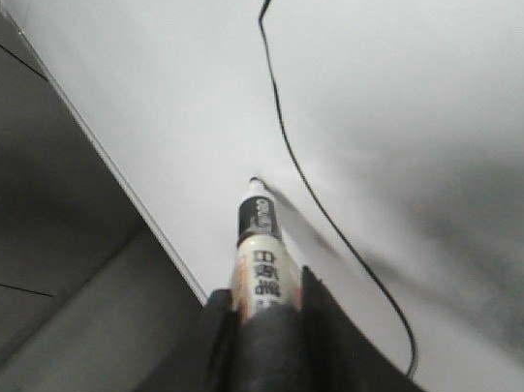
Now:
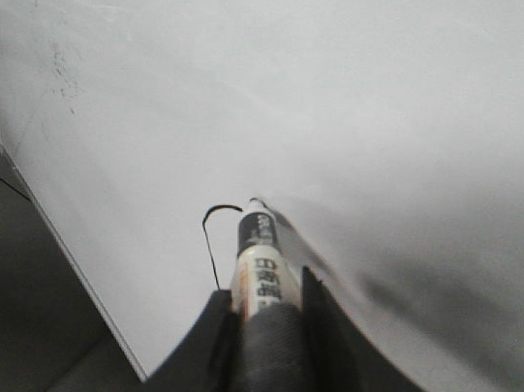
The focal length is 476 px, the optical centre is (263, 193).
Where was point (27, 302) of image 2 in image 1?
[60, 192]
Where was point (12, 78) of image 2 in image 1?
out of view
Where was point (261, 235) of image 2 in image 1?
moved
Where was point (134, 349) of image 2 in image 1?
[169, 233]
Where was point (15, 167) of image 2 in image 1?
[20, 32]
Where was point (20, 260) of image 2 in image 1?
[47, 148]
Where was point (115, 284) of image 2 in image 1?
[140, 154]
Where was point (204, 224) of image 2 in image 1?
[263, 18]
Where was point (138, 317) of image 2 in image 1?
[170, 194]
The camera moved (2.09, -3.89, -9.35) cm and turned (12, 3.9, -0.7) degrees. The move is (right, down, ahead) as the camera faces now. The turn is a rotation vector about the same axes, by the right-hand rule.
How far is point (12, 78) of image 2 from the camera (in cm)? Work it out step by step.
Same point in image 1: out of view, so can't triangulate
Depth by eye ≈ 47.7 cm
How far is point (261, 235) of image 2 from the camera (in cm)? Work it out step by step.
Same point in image 1: it moved, so can't triangulate
Depth by eye ≈ 14.4 cm
